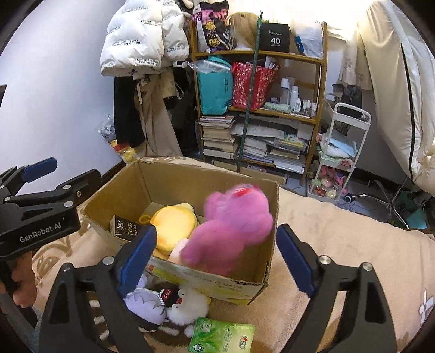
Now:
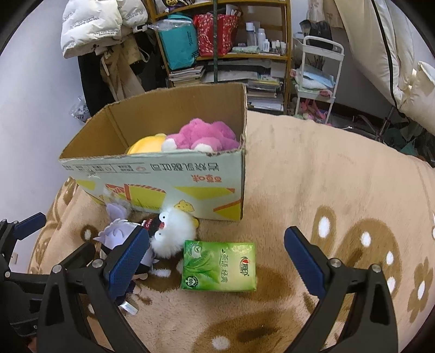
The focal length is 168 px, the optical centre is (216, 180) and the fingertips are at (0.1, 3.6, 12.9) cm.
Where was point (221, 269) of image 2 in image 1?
[224, 342]
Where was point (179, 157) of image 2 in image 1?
[210, 276]
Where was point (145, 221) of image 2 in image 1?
[163, 290]
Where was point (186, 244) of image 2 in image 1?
[199, 320]
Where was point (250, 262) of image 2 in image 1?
[248, 340]
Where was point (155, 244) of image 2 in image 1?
[171, 313]
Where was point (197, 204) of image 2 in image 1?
[214, 292]
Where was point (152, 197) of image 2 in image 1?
[175, 279]
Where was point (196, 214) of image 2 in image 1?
[210, 295]
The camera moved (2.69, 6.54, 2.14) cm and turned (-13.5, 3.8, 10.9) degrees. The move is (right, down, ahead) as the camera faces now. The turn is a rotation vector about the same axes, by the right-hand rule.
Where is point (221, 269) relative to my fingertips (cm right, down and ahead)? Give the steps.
Same point in image 1: (224, 342)
Lens distortion: too large to triangulate
Estimated depth ≈ 14.5 cm
Right of the camera ≈ 0.5 cm
Down from the camera ≈ 8.5 cm
Offset = (right, down, depth) − fingertips = (0.5, 8.5, 14.5) − (0.1, 3.6, 12.9) = (0.4, 4.9, 1.6) cm
Between the fingers? no
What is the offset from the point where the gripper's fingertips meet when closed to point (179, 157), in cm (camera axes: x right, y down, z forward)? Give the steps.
Same point in image 1: (210, 276)
Lens distortion: too large to triangulate
Estimated depth ≈ 11.7 cm
Right of the camera = (x − centre x) × depth / focal length = (179 − 216) × 11.7 / 168 = -2.6 cm
Down from the camera = (y − centre y) × depth / focal length = (157 − 180) × 11.7 / 168 = -1.6 cm
Offset = (right, down, depth) − fingertips = (-2.6, -1.6, 11.7) − (0.1, 3.6, 12.9) = (-2.7, -5.2, -1.2) cm
Between the fingers? no
